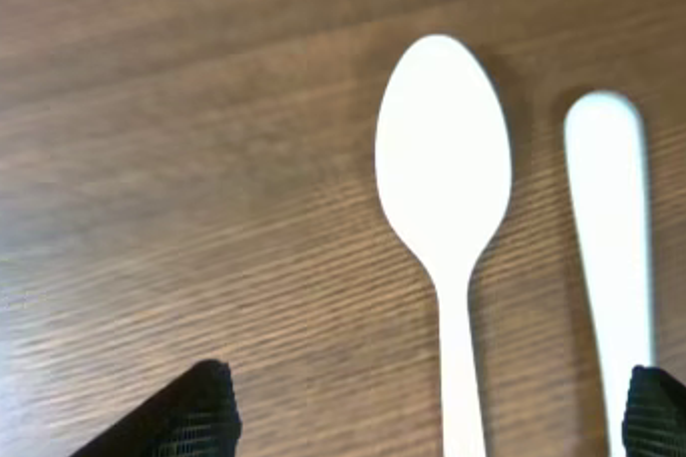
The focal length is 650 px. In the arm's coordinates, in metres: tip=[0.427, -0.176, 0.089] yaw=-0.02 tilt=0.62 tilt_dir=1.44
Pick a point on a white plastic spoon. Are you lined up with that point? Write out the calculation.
White plastic spoon: at (444, 169)
Spot straight below the gripper: (404, 337)
Error right in the picture ≈ 0.010 m
Error up in the picture ≈ 0.046 m
Picture right, in the arm's axes = (cos(yaw), sin(yaw)) = (cos(-0.02), sin(-0.02)) = (1.000, -0.020)
Picture up, in the arm's axes = (-sin(yaw), cos(yaw)) = (0.020, 1.000)
Move = error right · picture right + error up · picture up = 0.010 · (1.000, -0.020) + 0.046 · (0.020, 1.000) = (0.011, 0.046) m
New position = tip + move = (0.427, -0.176) + (0.011, 0.046) = (0.438, -0.130) m
Distance to move = √(0.011² + 0.046²) = 0.047 m
Lined up (within 0.02 m)? 0.047 ≥ 0.02, so no
